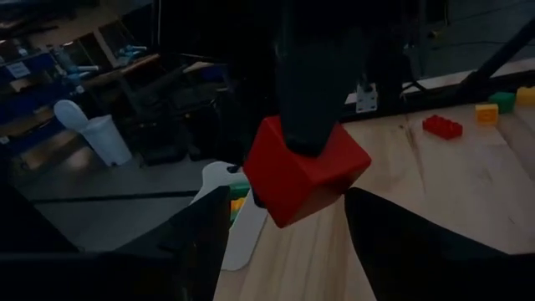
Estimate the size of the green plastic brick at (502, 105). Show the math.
Actual span ≈ 4.0 cm
Endpoints: (502, 92), (502, 113)
Span in the image = 113 − 92 = 21 px
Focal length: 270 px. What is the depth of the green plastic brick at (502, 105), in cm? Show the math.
Depth = focal length × actual span / span in the image = 270 × 4.0 / 21 = 51.4 cm
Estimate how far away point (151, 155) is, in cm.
311.1
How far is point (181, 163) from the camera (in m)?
2.953
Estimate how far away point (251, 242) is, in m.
0.428
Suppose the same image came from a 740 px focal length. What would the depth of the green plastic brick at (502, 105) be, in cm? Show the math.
Depth = focal length × actual span / span in the image = 740 × 4.0 / 21 = 141.0 cm
